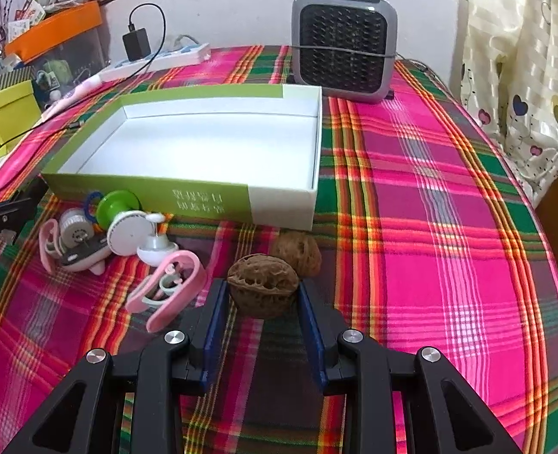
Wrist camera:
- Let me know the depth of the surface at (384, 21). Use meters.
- The surface at (384, 21) sits about 0.192 m away.
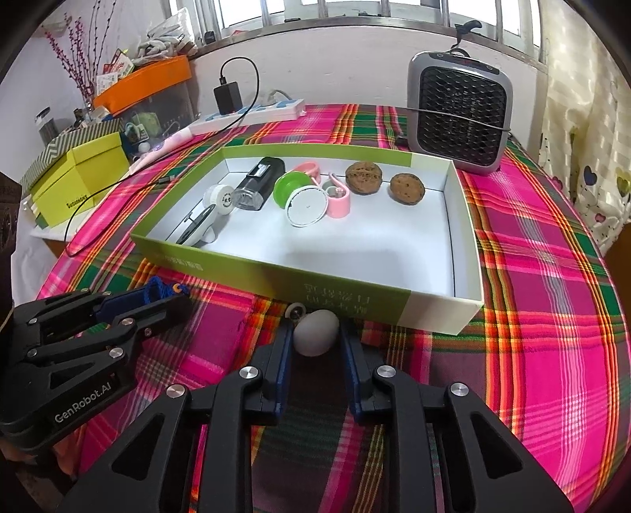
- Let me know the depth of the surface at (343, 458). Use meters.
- The surface at (343, 458) sits about 0.085 m away.
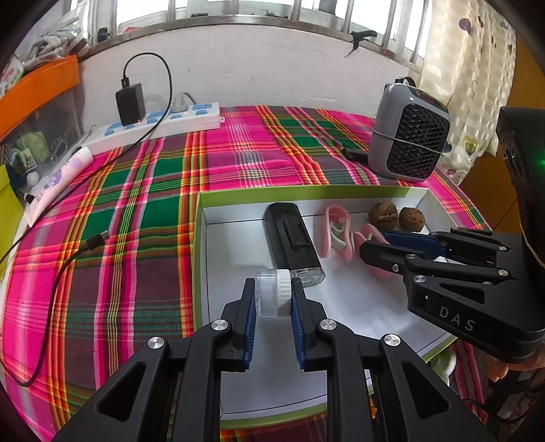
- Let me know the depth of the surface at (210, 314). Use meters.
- The surface at (210, 314) sits about 0.121 m away.
